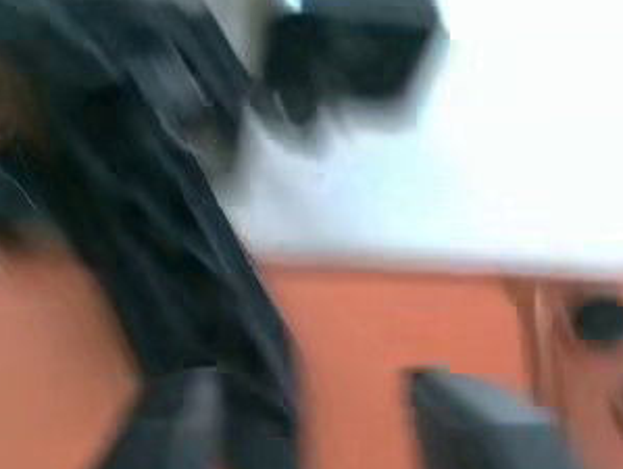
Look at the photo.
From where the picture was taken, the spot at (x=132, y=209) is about 15.4 cm away.
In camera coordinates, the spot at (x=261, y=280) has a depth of 15.9 cm.
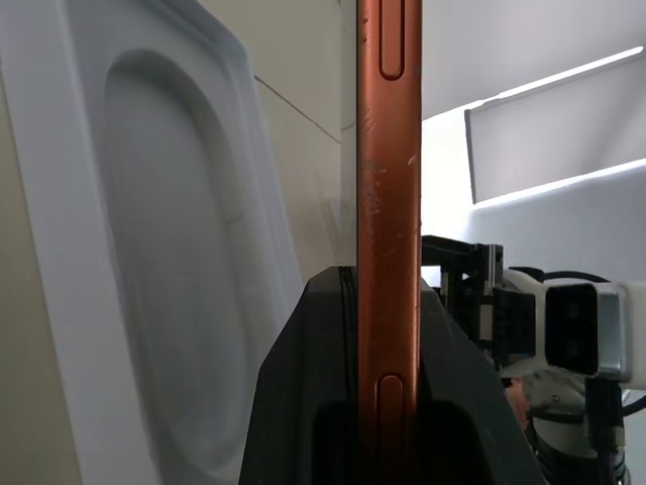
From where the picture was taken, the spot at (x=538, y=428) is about 28.8 cm away.
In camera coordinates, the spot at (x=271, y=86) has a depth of 26.9 cm.
